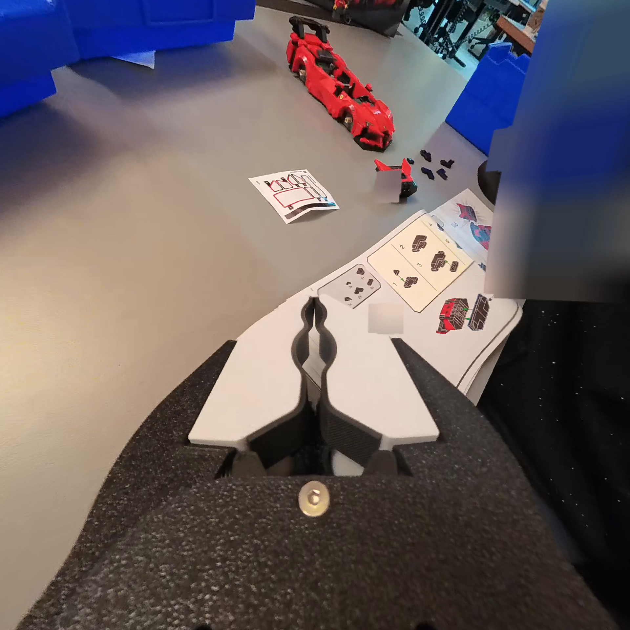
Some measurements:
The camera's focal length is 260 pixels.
Input: The spot at (270, 373): more than 6 cm from the lens or not? Write 1 for yes and 0 for no.
Output: 1
Input: Guess how far the spot at (484, 119) is from the lens.
Output: approx. 44.0 cm
Input: What's the depth to the spot at (253, 58)?
Output: approx. 31.9 cm
Input: I want to know how far the spot at (162, 413) is from the camera.
Output: approx. 7.1 cm
